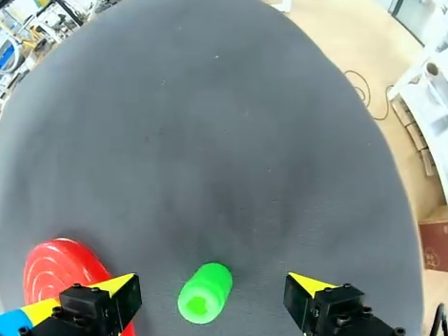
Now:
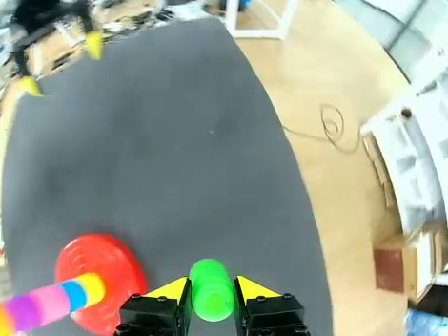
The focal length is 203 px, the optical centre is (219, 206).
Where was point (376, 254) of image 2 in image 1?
[422, 230]
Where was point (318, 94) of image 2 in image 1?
[337, 60]
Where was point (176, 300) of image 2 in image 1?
on the gripper
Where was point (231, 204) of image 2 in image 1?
[264, 155]
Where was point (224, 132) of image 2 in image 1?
[234, 54]
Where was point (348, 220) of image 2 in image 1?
hidden
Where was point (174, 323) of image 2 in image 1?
on the gripper
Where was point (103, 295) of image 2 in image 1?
hidden
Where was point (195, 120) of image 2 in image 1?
[189, 49]
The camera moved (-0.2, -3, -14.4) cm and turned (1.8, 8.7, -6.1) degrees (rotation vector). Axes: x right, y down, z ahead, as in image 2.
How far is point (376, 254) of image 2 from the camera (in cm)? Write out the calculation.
In image 1: (422, 230)
Lens distortion: too large to triangulate
Depth ≈ 103.6 cm
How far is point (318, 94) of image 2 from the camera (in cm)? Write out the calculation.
In image 1: (337, 60)
Lens distortion: too large to triangulate
Depth ≈ 119.3 cm
